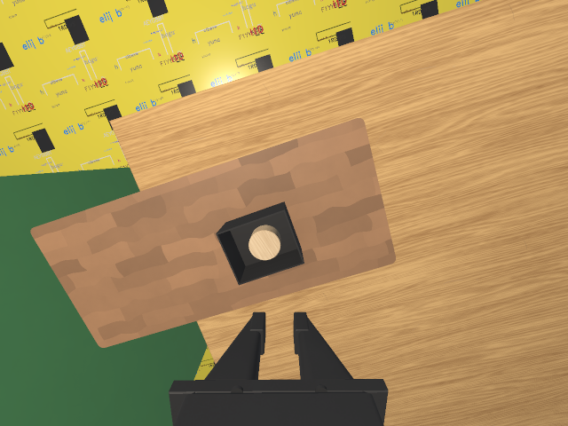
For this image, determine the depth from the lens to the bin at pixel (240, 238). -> Relative to the camera, the bin at pixel (240, 238) sits at a depth of 36.8 centimeters.
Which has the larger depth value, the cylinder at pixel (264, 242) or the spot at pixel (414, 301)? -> Of the pair the cylinder at pixel (264, 242) and the spot at pixel (414, 301), the one farther out is the spot at pixel (414, 301).
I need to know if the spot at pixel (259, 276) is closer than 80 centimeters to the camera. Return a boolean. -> true
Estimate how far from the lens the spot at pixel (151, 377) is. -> Relative to the camera, the spot at pixel (151, 377) sits at a depth of 72.7 centimeters.
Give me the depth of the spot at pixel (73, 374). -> The z-distance from the camera to the spot at pixel (73, 374) is 52.0 centimeters.
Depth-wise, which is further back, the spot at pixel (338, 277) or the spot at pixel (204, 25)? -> Comparing the spot at pixel (204, 25) and the spot at pixel (338, 277), the more distant object is the spot at pixel (204, 25).
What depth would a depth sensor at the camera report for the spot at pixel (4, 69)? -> Relative to the camera, the spot at pixel (4, 69) sits at a depth of 89.9 centimeters.
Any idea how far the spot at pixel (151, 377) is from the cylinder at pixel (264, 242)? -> Going straight from the spot at pixel (151, 377) to the cylinder at pixel (264, 242) covers 71.1 centimeters.
